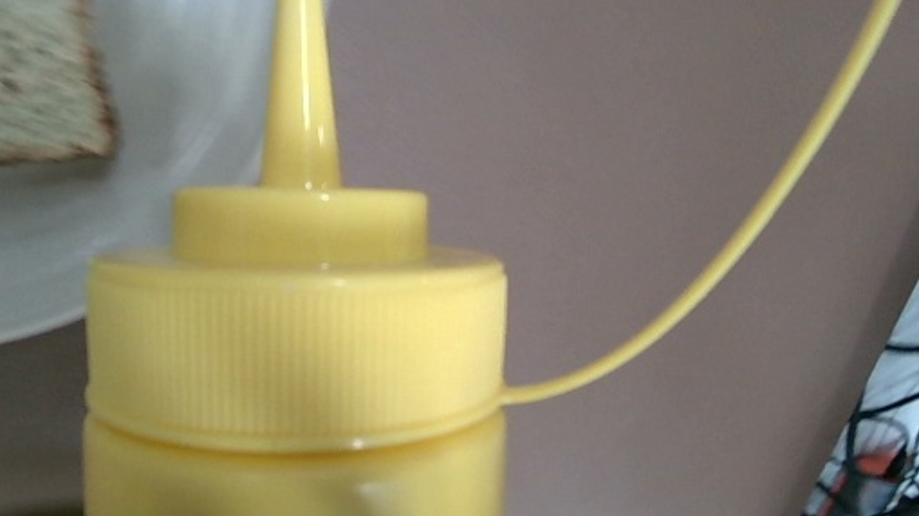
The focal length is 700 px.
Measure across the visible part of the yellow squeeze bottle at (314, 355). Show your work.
Real size ≈ 5.0 cm
Endpoints: (90, 353), (500, 358)
Apparent size = sqrt((500 - 90)^2 + (358 - 353)^2) = 410 px
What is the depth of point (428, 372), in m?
0.076
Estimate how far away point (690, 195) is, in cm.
30.4
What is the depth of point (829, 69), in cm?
30.1
